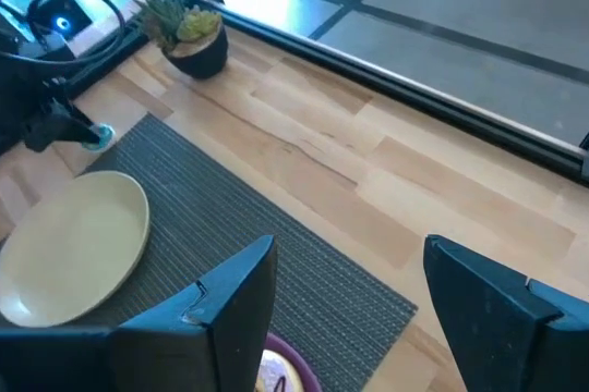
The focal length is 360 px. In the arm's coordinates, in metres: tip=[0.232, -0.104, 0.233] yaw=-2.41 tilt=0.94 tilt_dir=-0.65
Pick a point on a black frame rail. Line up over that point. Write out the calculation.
Black frame rail: at (496, 129)
Going straight down, the gripper lands at: (406, 361)
Gap right in the image ≈ 0.127 m
Gap up in the image ≈ 0.234 m
Image right, in the arm's axes = (cos(yaw), sin(yaw)) = (cos(-2.41), sin(-2.41)) = (-0.744, -0.668)
Image up, in the arm's axes = (-sin(yaw), cos(yaw)) = (0.668, -0.744)
Move = gap right × image right + gap up × image up = 0.127 × (-0.744, -0.668) + 0.234 × (0.668, -0.744) = (0.062, -0.259) m
Target = tip + move = (0.232, -0.104) + (0.062, -0.259) = (0.294, -0.363) m
Distance to move = √(0.062² + (-0.259)²) = 0.266 m
Already lined up (within 0.02 m)? 0.266 ≥ 0.02, so no
